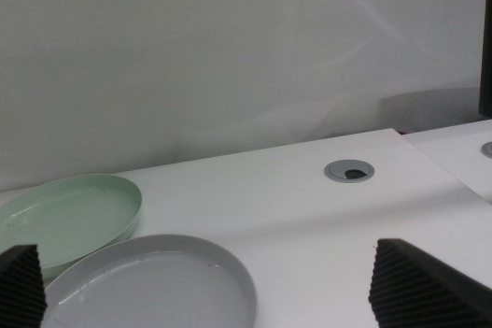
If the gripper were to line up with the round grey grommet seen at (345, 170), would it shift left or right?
Right.

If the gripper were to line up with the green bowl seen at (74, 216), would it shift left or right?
Left.

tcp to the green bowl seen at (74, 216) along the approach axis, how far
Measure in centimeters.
36.4 cm.

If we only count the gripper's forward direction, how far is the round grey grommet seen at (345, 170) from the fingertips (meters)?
0.392 m.

